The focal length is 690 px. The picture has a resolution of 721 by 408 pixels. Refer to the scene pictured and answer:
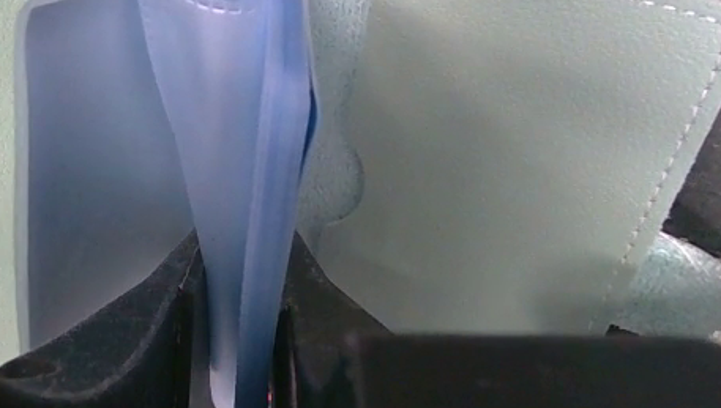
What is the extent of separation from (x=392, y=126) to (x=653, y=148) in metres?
0.046

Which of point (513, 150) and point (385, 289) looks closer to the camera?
point (513, 150)

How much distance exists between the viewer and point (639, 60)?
11.6 centimetres

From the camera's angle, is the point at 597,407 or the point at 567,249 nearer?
the point at 597,407

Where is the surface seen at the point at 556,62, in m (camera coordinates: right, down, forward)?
(0.033, -0.024, 0.120)

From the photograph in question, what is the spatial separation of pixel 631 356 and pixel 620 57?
9.1cm

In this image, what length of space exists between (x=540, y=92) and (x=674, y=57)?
2.1 cm

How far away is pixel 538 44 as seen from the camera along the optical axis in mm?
120

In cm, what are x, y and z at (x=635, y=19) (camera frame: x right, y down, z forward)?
(4.3, -3.0, 11.3)

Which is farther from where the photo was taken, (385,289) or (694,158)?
(385,289)

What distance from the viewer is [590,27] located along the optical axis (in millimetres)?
116

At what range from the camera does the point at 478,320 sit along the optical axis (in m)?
0.146

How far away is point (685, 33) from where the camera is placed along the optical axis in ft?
0.371

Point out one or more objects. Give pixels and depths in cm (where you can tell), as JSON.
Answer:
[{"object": "pale blue plastic sleeve", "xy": [235, 122]}, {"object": "card holder", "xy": [534, 122], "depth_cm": 12.6}]

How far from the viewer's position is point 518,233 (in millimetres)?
136

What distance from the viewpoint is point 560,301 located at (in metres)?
0.140

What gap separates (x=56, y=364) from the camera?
0.073m
